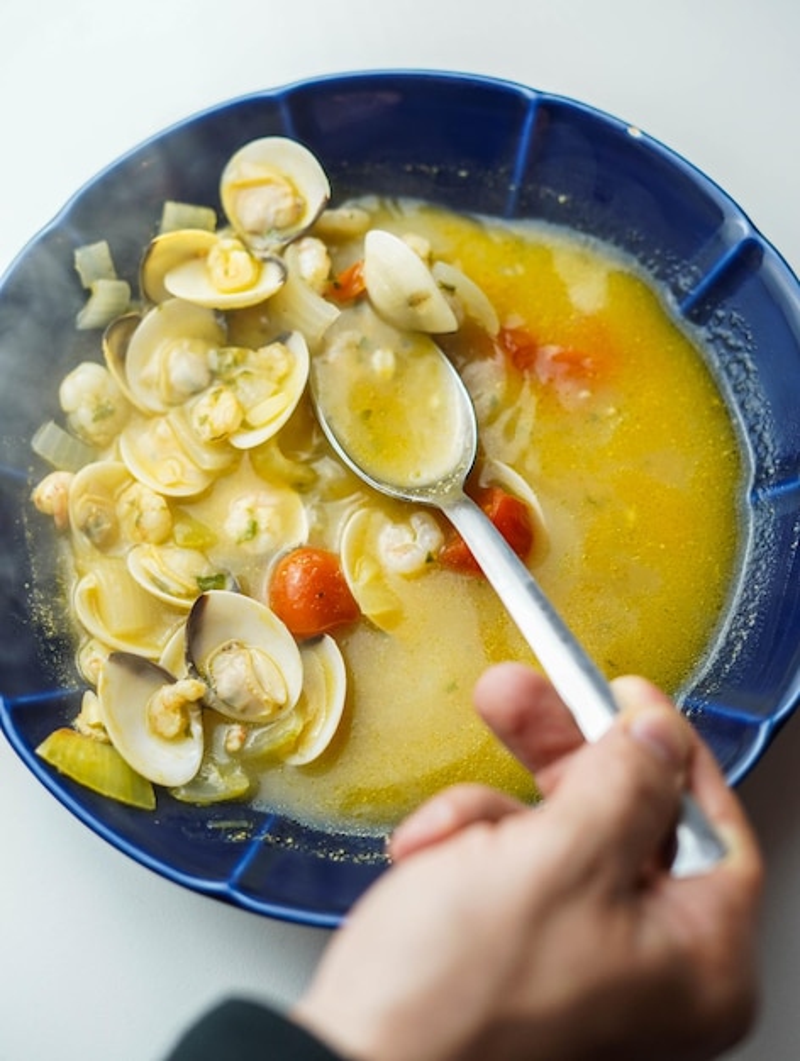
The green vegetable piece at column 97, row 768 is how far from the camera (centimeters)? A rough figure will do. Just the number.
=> 47
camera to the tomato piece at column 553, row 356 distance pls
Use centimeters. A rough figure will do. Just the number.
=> 52
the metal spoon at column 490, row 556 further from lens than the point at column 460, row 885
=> Yep.
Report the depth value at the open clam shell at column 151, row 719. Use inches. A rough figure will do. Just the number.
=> 19
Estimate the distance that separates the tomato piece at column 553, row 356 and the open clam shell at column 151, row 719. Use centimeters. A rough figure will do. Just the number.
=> 16
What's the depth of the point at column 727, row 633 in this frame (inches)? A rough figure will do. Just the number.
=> 19
